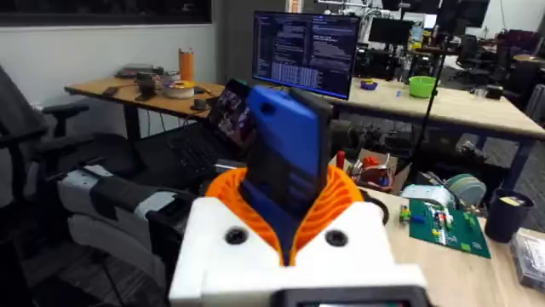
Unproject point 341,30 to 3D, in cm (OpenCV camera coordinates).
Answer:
(27.6, -50.0, 131.2)

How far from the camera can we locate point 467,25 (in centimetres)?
615.5

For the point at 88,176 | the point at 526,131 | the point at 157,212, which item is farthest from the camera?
the point at 526,131

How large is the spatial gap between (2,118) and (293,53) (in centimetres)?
130.8

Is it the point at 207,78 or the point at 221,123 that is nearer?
the point at 221,123

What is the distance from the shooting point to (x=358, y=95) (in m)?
2.18

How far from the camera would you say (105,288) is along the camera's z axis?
146.1 centimetres

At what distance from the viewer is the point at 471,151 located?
2.26m

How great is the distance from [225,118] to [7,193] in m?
1.61

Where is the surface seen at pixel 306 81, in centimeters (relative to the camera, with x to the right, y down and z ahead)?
(14.5, -32.7, 150.9)

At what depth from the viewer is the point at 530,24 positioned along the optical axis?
19.002 feet

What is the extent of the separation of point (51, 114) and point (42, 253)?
2.602 ft

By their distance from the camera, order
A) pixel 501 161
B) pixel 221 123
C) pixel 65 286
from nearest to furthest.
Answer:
1. pixel 221 123
2. pixel 65 286
3. pixel 501 161

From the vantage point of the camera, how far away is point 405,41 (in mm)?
4735

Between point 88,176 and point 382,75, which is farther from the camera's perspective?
point 382,75

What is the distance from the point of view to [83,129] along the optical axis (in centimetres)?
215.9

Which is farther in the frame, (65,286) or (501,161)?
(501,161)

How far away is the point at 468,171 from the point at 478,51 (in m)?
5.36

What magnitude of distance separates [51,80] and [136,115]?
558 millimetres

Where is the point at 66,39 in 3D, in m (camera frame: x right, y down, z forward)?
(-1.294, -0.677, 1.923)

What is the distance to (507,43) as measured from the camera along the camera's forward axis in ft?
19.18

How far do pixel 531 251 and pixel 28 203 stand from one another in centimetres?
203.9

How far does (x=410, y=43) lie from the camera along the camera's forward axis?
15.900 feet
